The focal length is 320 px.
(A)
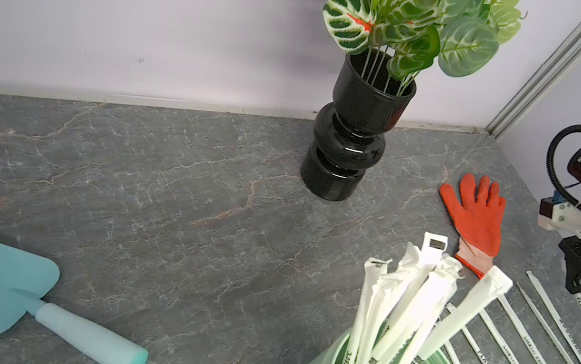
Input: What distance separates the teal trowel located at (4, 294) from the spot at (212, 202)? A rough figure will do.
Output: 0.21 meters or so.
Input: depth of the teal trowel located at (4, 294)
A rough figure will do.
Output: Close to 0.30 meters.
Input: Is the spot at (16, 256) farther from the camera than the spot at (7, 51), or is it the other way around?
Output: My answer is the spot at (7, 51).
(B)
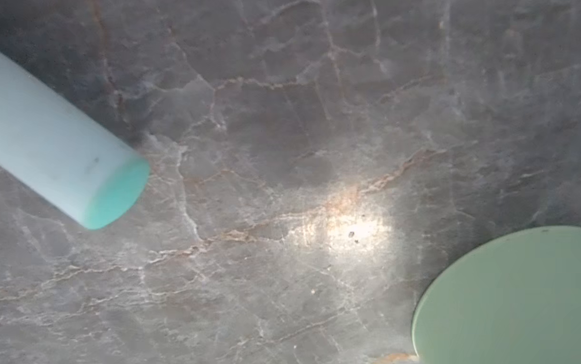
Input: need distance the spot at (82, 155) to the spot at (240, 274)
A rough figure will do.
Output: Close to 0.08 meters.
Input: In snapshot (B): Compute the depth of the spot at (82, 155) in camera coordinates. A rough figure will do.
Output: It's about 0.09 meters away.
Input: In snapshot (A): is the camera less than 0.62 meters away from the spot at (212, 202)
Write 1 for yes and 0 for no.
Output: 1
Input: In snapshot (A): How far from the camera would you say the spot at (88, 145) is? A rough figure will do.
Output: Depth: 0.43 meters.
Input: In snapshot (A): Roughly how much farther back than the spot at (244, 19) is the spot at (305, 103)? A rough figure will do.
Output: Roughly 0.12 meters.
